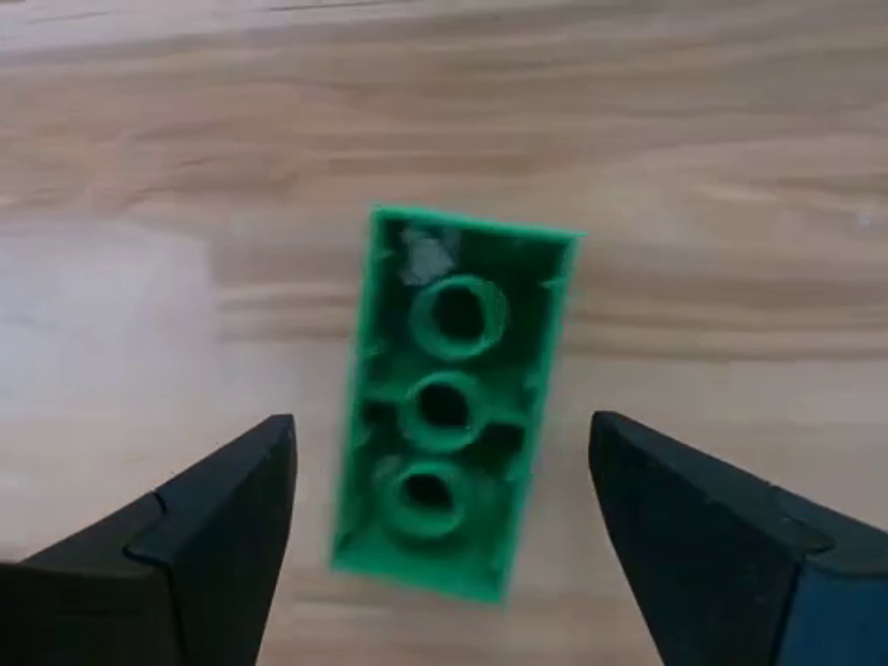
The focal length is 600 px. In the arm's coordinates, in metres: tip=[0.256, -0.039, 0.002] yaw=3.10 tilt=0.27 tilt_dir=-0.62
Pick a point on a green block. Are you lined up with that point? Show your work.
Green block: pixel (446, 400)
Spot straight below the gripper: (450, 436)
Offset right in the picture ≈ 0.000 m
Offset up in the picture ≈ 0.006 m
Picture right, in the arm's axes = (cos(yaw), sin(yaw)) = (cos(3.10), sin(3.10)) = (-0.999, 0.042)
Picture up, in the arm's axes = (-sin(yaw), cos(yaw)) = (-0.042, -0.999)
Move = offset right * picture right + offset up * picture up = 0.000 * (-0.999, 0.042) + 0.006 * (-0.042, -0.999) = (0.000, -0.006) m
Goal = tip + move = (0.256, -0.039) + (0.000, -0.006) = (0.256, -0.045) m
Length of the move = sqrt(0.000^2 + (-0.006)^2) = 0.006 m
Lined up (within 0.02 m)? 0.006 < 0.02, so yes
